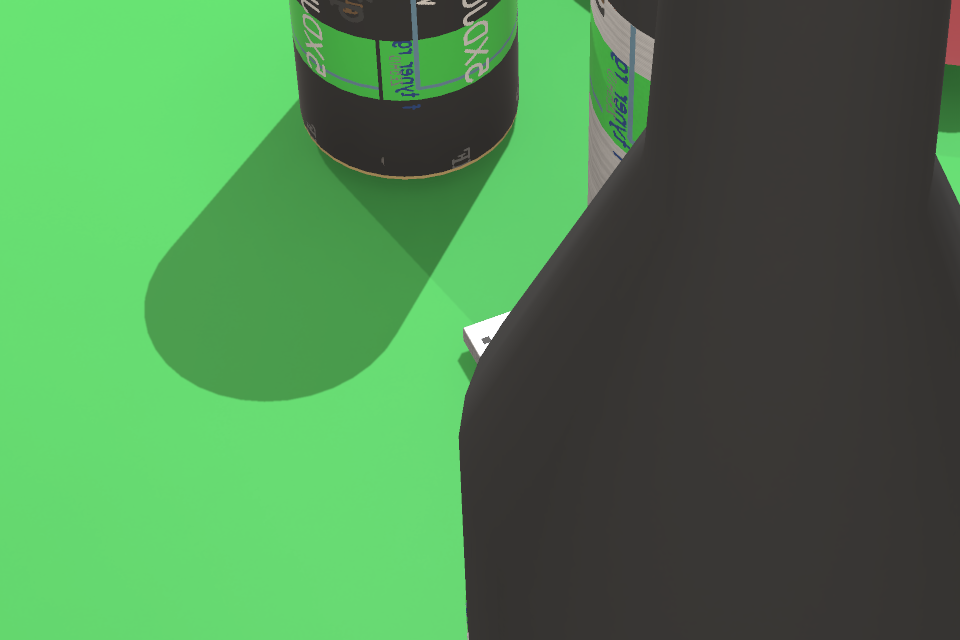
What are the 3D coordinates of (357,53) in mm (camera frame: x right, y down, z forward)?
(-28, -60, 576)

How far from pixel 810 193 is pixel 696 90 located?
0.053ft

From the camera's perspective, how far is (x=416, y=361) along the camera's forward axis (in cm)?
57.3

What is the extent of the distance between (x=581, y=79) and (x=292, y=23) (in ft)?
0.258

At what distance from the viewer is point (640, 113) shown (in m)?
0.490

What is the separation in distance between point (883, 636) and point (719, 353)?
42 millimetres

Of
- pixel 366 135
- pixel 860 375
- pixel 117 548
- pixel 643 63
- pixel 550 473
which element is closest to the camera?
pixel 860 375

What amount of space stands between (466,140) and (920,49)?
1.139 ft

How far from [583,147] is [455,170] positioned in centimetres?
3.3

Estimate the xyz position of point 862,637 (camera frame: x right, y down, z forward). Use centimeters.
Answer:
(4.4, 3.7, 29.5)

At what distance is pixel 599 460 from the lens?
294 mm

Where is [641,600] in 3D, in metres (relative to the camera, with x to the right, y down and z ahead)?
(0.019, 0.032, 0.296)

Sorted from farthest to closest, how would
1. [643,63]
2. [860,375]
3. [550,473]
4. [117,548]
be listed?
[117,548] > [643,63] > [550,473] > [860,375]

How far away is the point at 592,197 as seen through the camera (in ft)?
1.736

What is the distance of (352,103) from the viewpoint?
589mm

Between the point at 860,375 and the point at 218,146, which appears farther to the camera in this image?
the point at 218,146

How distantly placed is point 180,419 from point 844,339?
0.306 m

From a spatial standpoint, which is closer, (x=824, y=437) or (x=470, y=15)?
(x=824, y=437)

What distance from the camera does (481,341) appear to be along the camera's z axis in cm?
56.7

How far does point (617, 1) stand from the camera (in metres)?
0.476

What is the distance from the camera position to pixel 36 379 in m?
0.572

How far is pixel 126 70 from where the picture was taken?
2.088 feet
